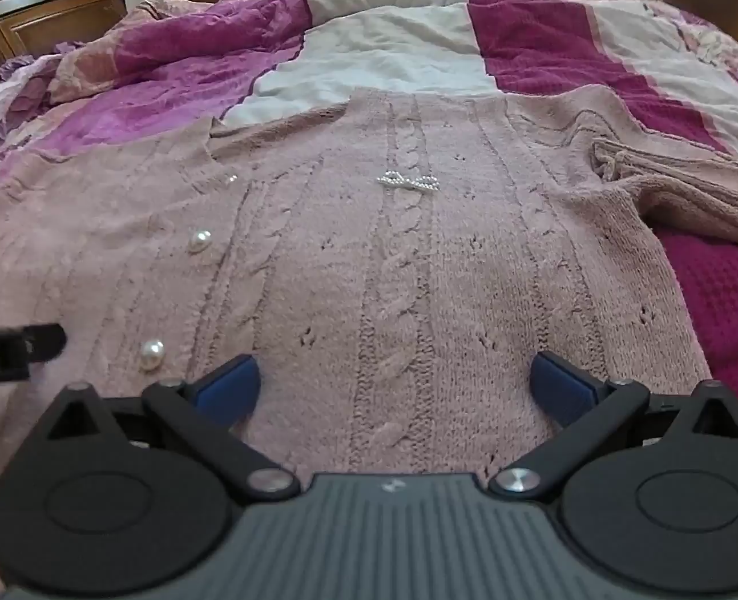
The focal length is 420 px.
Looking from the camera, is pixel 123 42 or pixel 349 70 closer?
pixel 349 70

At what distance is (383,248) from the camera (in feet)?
0.61

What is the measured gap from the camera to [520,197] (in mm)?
209

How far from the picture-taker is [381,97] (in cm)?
32.7

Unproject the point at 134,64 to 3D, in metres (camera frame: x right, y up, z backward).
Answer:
(-0.451, 0.422, -0.616)

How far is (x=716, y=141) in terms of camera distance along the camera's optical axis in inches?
10.04

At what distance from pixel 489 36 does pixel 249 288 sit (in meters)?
0.52

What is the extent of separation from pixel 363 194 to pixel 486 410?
0.459 ft

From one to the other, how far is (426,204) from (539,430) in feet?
0.42

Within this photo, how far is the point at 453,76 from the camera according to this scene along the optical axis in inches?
15.71

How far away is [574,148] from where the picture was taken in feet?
0.77

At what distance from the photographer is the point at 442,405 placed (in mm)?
134

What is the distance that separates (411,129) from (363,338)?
0.633ft

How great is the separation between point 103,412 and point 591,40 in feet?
2.12

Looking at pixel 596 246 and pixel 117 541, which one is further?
pixel 596 246

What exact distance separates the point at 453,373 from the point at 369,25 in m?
0.59

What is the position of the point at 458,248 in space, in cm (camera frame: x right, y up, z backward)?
(3.9, 2.2, -18.2)

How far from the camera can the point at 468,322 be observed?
0.15m

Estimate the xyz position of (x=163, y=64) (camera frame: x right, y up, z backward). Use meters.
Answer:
(-0.384, 0.414, -0.619)

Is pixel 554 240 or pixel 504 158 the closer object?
pixel 554 240

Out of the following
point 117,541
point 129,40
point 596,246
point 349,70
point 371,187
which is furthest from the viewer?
point 129,40

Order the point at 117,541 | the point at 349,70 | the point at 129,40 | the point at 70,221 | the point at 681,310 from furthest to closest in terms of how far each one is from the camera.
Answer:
the point at 129,40, the point at 349,70, the point at 70,221, the point at 681,310, the point at 117,541

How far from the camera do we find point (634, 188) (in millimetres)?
177
